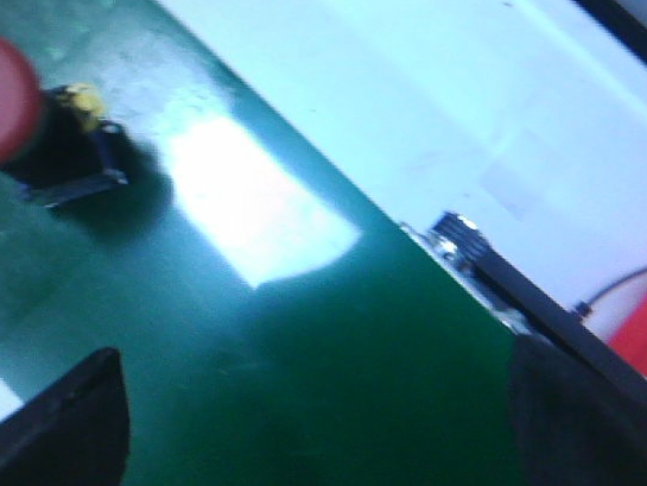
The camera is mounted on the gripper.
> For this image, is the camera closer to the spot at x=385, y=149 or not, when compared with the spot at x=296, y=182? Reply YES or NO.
NO
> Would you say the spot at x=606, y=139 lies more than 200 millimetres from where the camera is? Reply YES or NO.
YES
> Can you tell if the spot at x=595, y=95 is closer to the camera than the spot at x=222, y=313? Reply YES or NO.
NO
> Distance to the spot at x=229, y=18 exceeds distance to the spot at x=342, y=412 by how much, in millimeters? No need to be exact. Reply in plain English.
Taking the spot at x=342, y=412 as the reference, the spot at x=229, y=18 is farther away by 83 millimetres.
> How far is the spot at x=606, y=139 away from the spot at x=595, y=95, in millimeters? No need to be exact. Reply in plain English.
The segment joining the spot at x=606, y=139 and the spot at x=595, y=95 has a length of 24 millimetres.
